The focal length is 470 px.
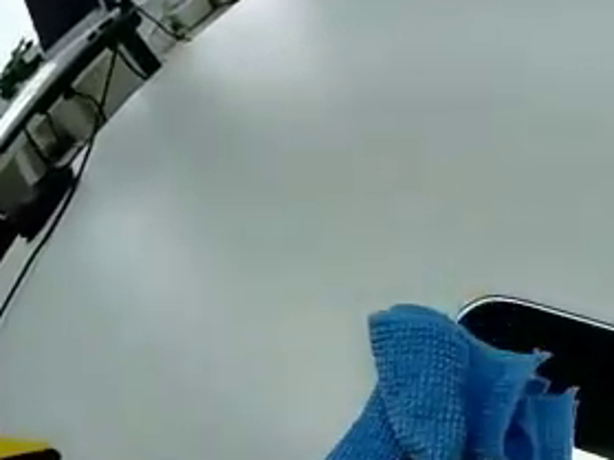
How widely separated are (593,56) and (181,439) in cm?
30.1

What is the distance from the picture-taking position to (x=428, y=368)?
108 millimetres

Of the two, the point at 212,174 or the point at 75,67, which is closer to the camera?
the point at 212,174

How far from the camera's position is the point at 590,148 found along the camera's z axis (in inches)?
7.10

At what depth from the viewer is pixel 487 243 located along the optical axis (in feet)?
0.58

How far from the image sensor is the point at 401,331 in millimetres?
118

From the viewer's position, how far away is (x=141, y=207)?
1.176ft

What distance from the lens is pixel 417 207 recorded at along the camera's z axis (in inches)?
8.20

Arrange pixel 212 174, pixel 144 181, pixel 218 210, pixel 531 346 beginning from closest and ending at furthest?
pixel 531 346 → pixel 218 210 → pixel 212 174 → pixel 144 181

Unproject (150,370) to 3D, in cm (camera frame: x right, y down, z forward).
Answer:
(-8.6, 7.2, 23.1)

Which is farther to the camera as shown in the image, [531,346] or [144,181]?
[144,181]

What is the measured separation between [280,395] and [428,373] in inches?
3.52

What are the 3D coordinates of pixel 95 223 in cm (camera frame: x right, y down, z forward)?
(-19.6, -0.9, 39.6)

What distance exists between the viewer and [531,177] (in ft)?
0.61

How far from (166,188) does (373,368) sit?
24.8 centimetres

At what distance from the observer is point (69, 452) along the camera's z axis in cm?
22.8

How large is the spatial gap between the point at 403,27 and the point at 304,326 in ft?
0.88

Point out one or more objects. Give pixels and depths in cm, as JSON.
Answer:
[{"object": "white table", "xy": [564, 122], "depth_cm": 19.9}]
